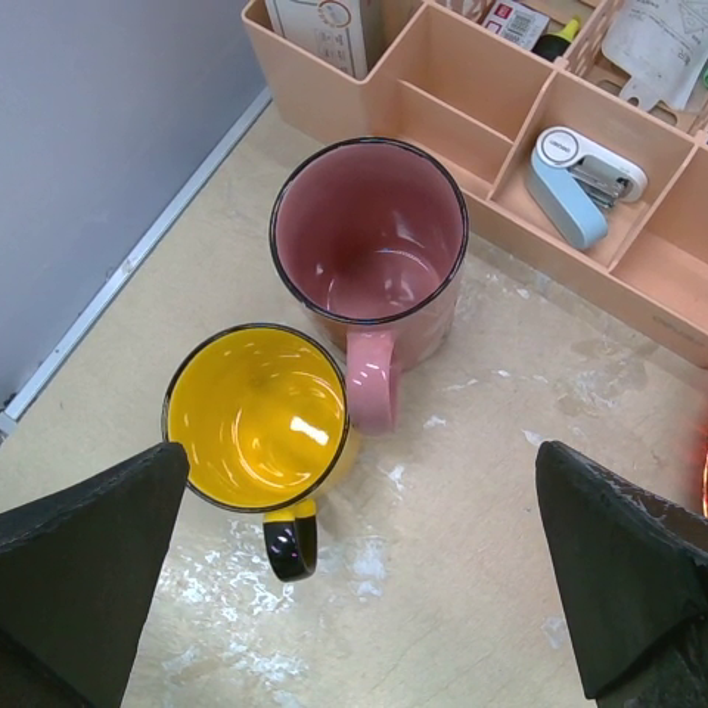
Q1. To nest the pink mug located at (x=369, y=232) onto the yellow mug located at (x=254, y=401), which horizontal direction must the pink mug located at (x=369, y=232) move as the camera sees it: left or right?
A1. Left

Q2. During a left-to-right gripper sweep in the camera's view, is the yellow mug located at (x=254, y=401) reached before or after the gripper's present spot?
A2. Before

